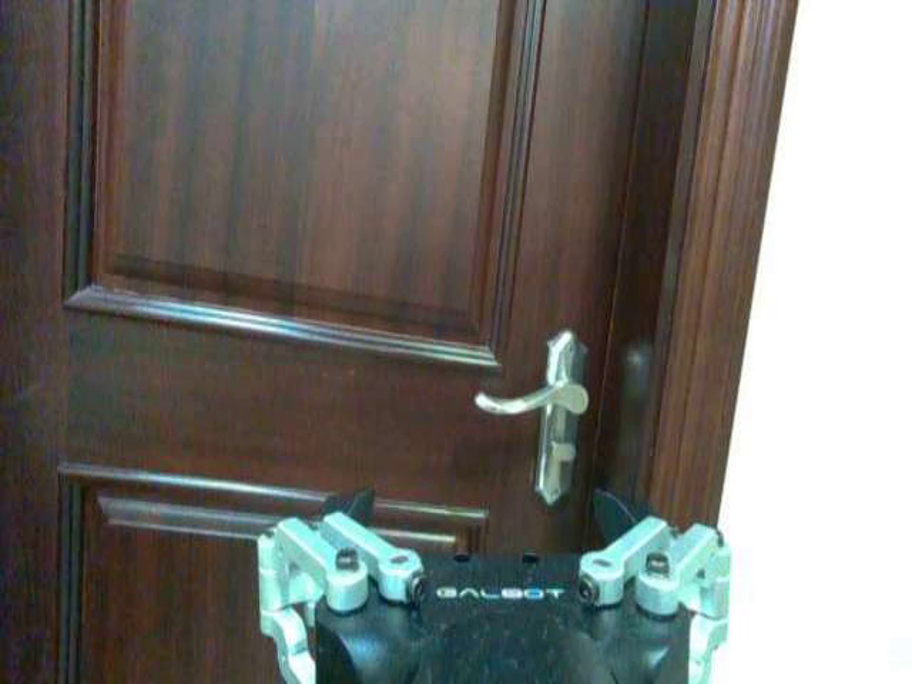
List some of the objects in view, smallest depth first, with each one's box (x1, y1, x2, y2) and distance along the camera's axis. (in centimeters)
silver metal door handle: [475, 331, 589, 504], 47.6 cm
brown wooden door: [17, 0, 700, 683], 48.1 cm

